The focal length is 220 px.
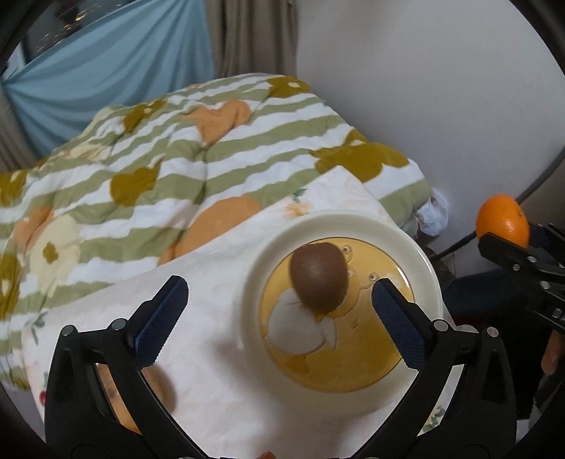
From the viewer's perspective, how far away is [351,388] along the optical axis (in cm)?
14.6

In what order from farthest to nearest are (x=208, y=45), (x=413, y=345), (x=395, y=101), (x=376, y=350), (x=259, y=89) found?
(x=208, y=45) → (x=259, y=89) → (x=395, y=101) → (x=376, y=350) → (x=413, y=345)

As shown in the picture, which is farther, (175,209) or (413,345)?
(175,209)

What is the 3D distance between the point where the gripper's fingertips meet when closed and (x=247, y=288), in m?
0.06

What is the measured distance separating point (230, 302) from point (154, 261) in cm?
25.0

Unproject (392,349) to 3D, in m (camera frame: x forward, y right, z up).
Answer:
(0.164, 0.109, -0.130)

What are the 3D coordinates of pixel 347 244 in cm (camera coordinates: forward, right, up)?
(22.7, 7.1, -3.1)

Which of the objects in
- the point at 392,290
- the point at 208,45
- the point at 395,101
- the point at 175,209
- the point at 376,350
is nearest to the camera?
the point at 392,290

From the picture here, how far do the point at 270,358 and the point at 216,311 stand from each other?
0.227ft

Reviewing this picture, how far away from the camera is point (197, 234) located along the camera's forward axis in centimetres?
41.1

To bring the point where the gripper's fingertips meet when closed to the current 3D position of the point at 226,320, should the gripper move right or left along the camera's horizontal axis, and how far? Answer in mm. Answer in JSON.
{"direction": "left", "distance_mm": 53}

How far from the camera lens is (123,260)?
1.196 feet

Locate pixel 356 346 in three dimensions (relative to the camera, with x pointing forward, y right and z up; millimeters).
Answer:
(170, 70, -123)

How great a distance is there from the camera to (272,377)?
144 millimetres

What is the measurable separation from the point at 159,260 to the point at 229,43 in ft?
3.57

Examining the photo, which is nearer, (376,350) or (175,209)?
(376,350)

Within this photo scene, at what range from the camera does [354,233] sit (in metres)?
0.22

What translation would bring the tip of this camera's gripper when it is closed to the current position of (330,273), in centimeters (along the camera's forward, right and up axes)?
(4.3, 4.1, -1.3)

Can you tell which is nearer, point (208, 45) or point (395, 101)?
point (395, 101)

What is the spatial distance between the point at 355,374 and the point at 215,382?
130mm

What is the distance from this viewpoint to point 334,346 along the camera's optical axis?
171 millimetres

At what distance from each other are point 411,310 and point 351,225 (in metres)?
0.15

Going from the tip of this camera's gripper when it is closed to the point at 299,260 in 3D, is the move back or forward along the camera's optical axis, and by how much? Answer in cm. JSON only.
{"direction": "forward", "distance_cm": 4.9}

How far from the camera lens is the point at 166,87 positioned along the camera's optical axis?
99.2 centimetres

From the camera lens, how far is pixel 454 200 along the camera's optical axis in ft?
1.76

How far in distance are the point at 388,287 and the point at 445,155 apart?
0.66 m

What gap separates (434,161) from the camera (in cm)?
56.3
